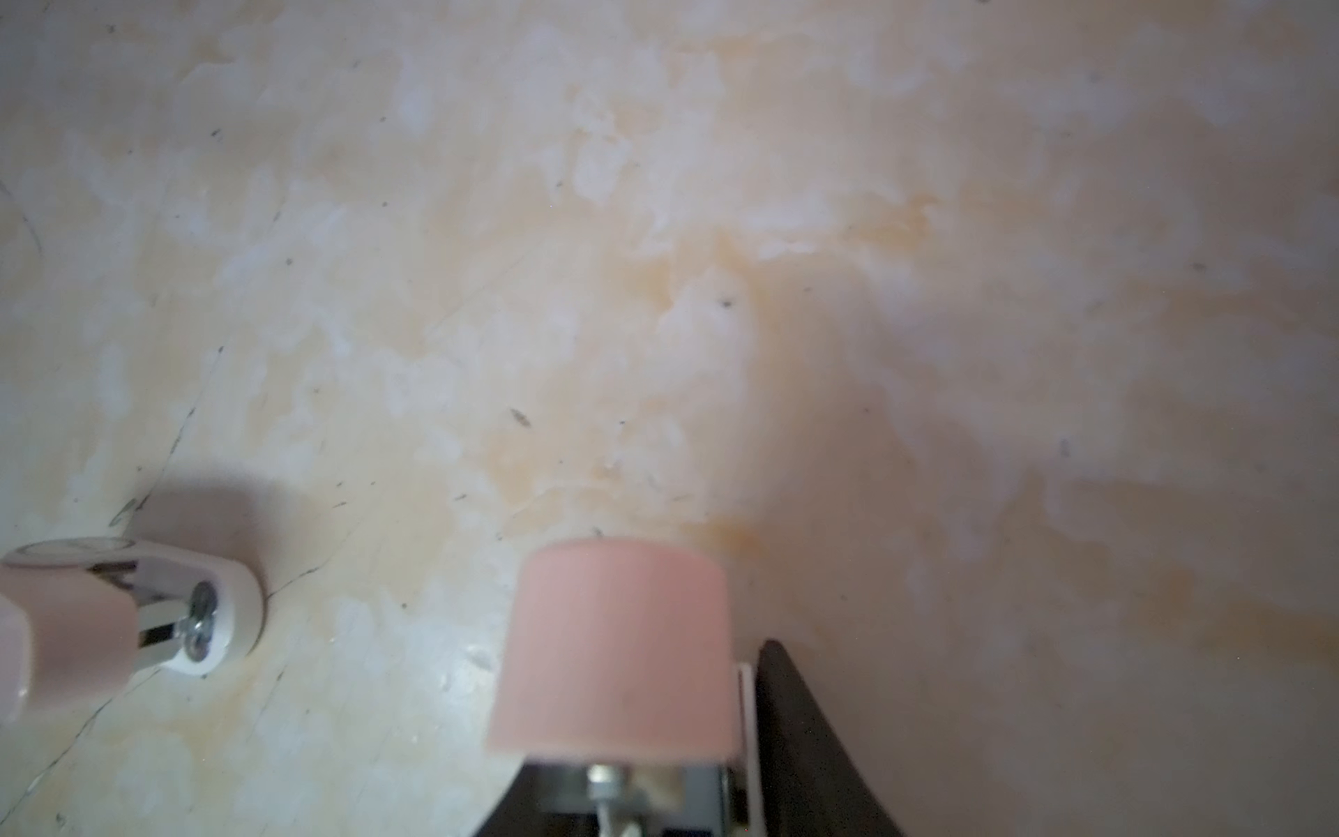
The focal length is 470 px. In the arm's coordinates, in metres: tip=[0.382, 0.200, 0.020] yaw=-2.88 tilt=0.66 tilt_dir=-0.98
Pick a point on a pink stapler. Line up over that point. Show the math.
Pink stapler: pixel (616, 653)
Where the gripper would land: (683, 660)
Offset right in the picture: about 0.005 m (measured parallel to the ground, though from here the point appears left of the landing spot)
Offset up in the picture: about 0.018 m
Picture right, in the arm's axes = (cos(yaw), sin(yaw)) = (cos(-2.88), sin(-2.88)) = (-0.966, -0.259)
Picture up, in the arm's axes = (-sin(yaw), cos(yaw)) = (0.259, -0.966)
Move = offset right * picture right + offset up * picture up = 0.005 * (-0.966, -0.259) + 0.018 * (0.259, -0.966) = (0.000, -0.019) m
Goal = tip + move = (0.382, 0.200) + (0.000, -0.019) = (0.382, 0.181) m
Distance to move = sqrt(0.000^2 + (-0.019)^2) = 0.019 m
Already lined up (within 0.02 m)? 0.019 < 0.02, so yes
